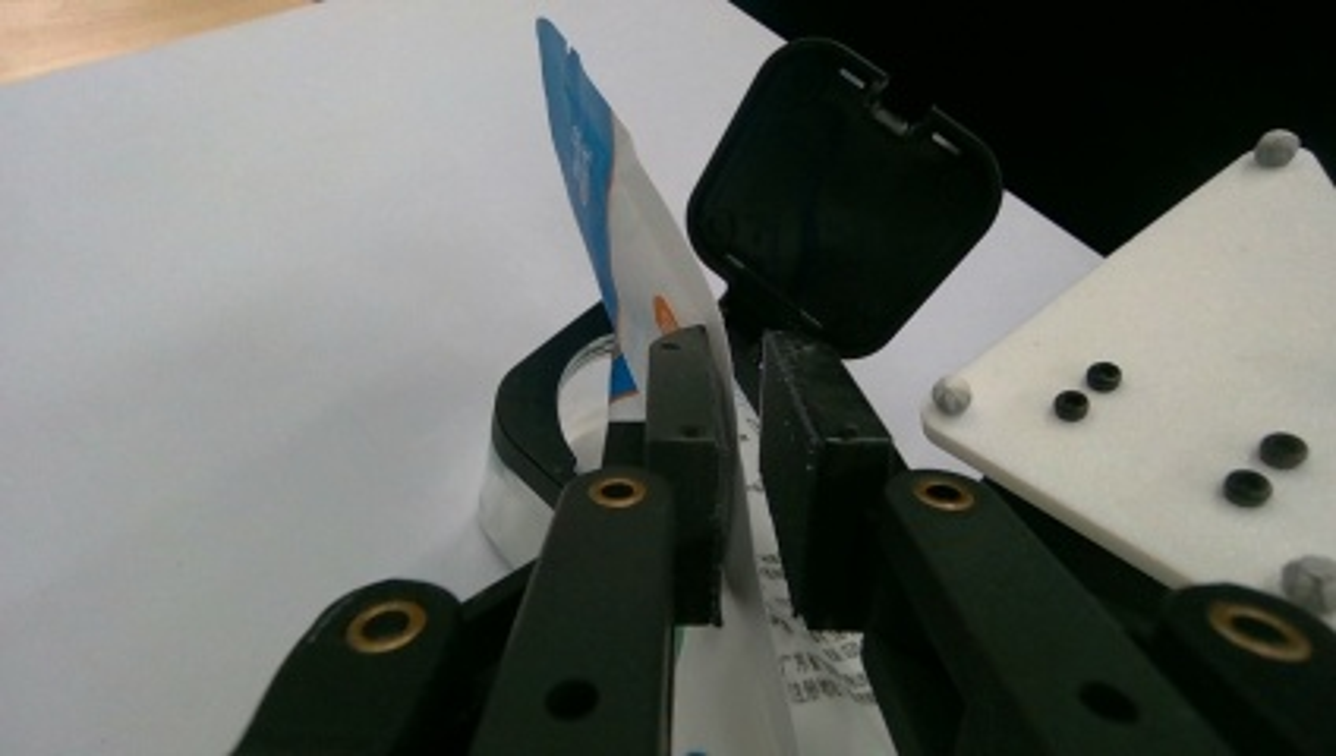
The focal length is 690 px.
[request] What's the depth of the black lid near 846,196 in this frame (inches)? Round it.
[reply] The depth is 7 inches.
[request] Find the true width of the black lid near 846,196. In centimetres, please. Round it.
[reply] That'd be about 7 centimetres.
